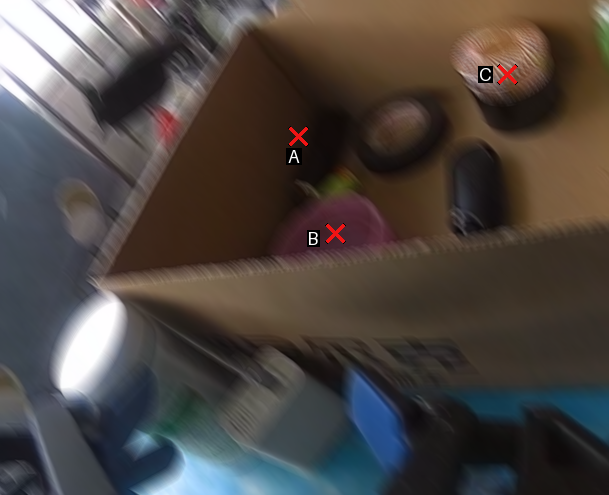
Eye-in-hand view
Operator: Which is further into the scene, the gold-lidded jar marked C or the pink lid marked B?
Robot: The pink lid.
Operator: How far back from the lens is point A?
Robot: 0.360 meters.
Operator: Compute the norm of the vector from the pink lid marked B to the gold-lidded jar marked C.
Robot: 0.139 meters.
